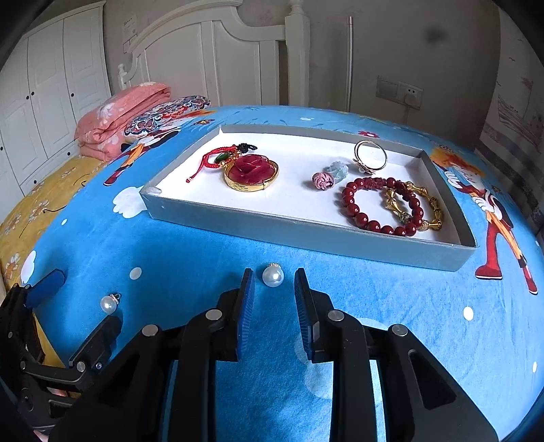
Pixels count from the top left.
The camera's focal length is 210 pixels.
What is the depth value of the tiny silver cap in inches?
5.1 inches.
What is the depth value of the small pink bead @ x=322, y=180 in inches?
7.4 inches.
What is the depth value of the pale blue bead @ x=337, y=169 in inches?
8.2 inches.
What is the depth value of the bright blue cartoon sheet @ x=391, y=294 in inches?
4.8 inches.
Give me the width of the tiny silver cap, please. Report lengths in inches.
0.5 inches.
What distance is there between the bright blue cartoon sheet and the small pink bead @ x=322, y=180 in inches?
4.6 inches.
